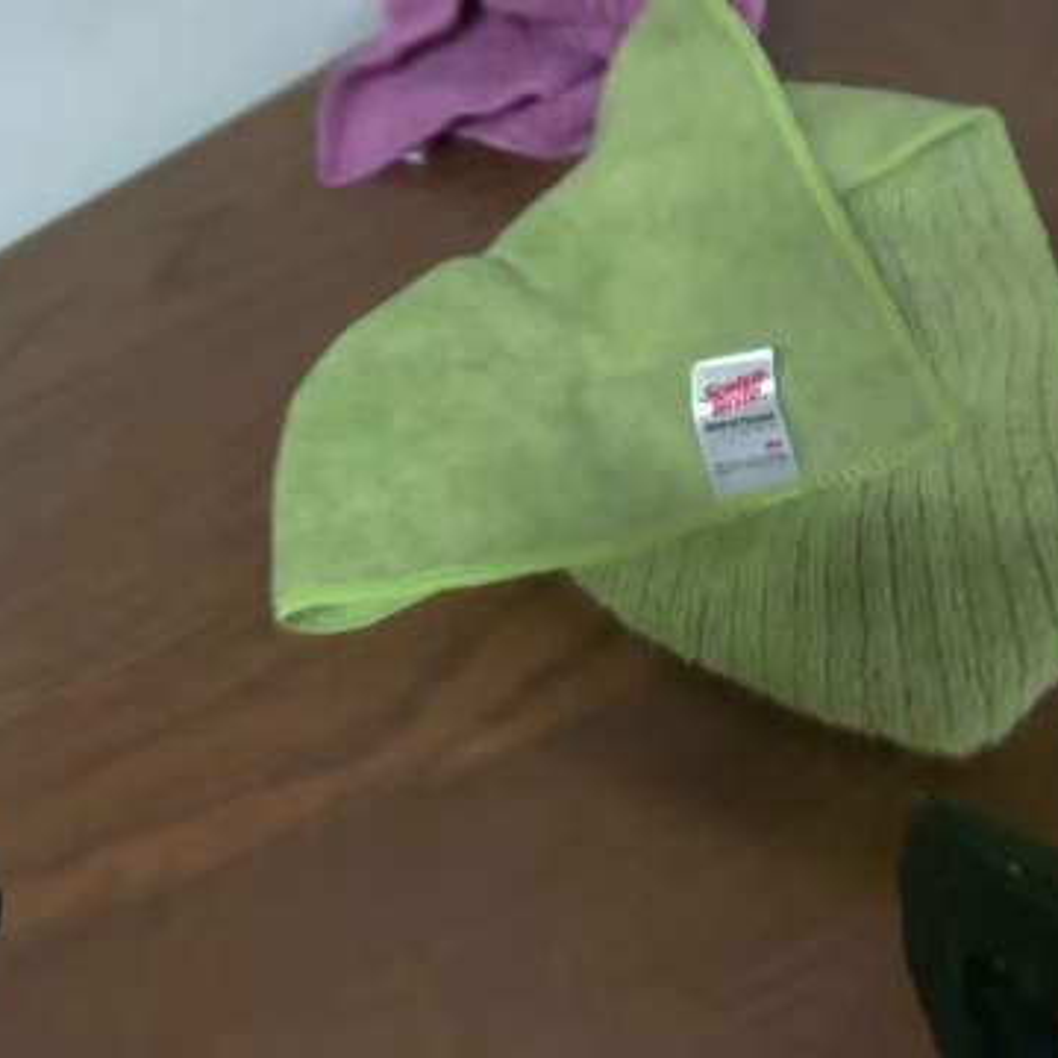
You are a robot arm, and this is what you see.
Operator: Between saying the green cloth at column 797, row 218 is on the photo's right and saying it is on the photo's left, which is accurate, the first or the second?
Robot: the first
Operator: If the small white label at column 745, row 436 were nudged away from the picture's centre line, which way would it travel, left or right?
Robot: right
